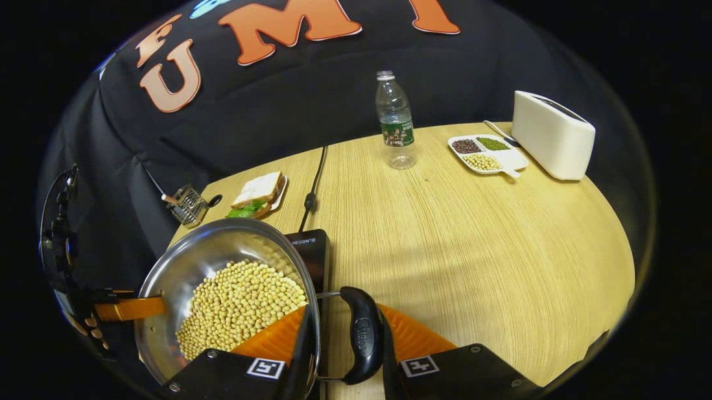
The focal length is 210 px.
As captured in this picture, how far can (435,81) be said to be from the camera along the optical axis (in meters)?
0.480

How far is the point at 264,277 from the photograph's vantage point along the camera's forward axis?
0.200 meters

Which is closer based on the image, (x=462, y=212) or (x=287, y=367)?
(x=287, y=367)

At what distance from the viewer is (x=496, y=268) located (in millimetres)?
201

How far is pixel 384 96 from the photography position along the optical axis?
0.316m

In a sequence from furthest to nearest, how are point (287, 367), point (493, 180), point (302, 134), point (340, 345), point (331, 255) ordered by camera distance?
1. point (302, 134)
2. point (493, 180)
3. point (331, 255)
4. point (340, 345)
5. point (287, 367)

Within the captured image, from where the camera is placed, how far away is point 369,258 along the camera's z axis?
0.266 m

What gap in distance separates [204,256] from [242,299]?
0.303 ft

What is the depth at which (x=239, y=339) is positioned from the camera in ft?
0.454

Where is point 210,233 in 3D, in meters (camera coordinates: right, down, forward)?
(-0.177, 0.042, 0.206)

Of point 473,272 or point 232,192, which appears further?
point 232,192

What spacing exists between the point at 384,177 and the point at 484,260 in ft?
0.845

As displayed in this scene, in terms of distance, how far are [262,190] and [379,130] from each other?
0.407 meters

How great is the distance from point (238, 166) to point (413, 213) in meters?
0.604

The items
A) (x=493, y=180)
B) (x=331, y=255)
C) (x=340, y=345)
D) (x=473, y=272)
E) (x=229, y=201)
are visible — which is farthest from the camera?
(x=229, y=201)

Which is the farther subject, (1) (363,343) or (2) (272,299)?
(2) (272,299)

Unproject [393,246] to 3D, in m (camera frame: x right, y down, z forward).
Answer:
(0.052, 0.070, 0.275)

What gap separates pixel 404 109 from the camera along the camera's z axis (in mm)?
334

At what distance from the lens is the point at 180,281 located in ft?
0.608

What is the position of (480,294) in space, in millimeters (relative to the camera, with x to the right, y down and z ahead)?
(144, 115, 182)

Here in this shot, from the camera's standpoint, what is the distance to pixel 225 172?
0.634 metres

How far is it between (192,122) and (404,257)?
73.6 centimetres

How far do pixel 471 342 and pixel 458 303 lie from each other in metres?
0.056
